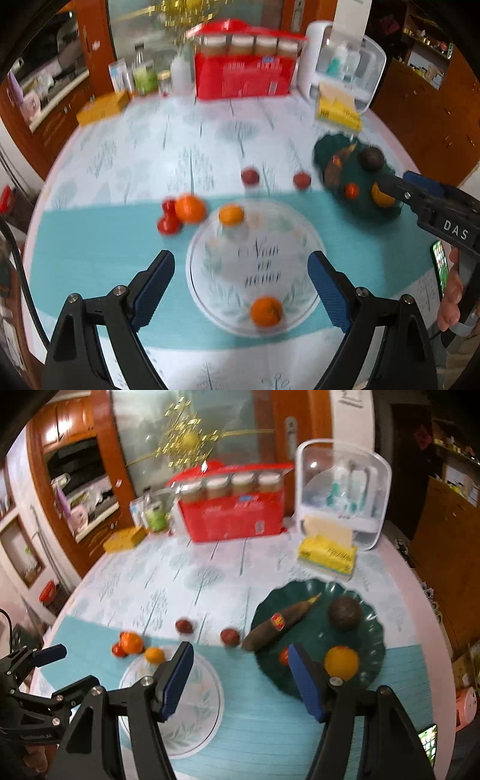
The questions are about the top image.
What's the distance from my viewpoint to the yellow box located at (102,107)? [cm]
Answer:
Close to 39.7 centimetres.
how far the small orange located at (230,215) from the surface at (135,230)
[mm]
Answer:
It comes to 153 millimetres.
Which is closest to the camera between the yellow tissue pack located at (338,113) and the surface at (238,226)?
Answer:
The surface at (238,226) is nearer the lens.
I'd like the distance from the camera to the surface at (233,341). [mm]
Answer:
It's about 186 millimetres away.
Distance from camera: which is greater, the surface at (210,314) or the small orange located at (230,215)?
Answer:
The small orange located at (230,215), by depth.
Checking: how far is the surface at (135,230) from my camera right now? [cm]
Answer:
The camera is 25.5 centimetres from the surface at (135,230).
